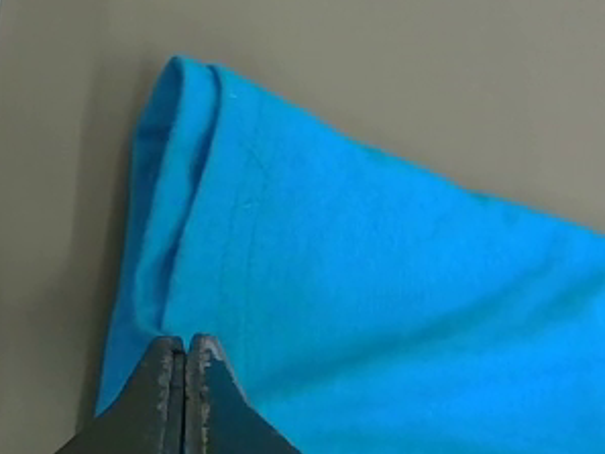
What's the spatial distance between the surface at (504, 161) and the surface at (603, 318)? 0.064 m
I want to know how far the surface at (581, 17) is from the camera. 0.333 m
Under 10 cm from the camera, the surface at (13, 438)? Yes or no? no
